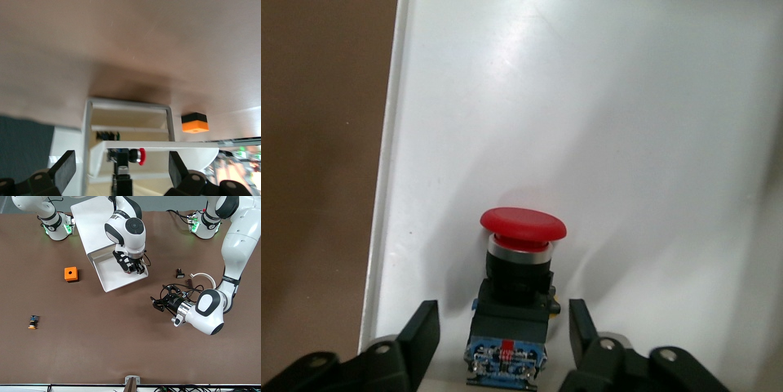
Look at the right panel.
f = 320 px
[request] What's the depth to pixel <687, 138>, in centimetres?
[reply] approx. 16.1 centimetres
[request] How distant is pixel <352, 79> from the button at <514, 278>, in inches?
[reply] approx. 10.4 inches
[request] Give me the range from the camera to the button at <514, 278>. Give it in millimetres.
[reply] approx. 133 millimetres
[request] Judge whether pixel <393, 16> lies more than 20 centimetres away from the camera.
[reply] yes
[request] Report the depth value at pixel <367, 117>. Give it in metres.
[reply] approx. 0.295 metres
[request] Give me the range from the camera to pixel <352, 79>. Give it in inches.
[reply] approx. 11.4 inches
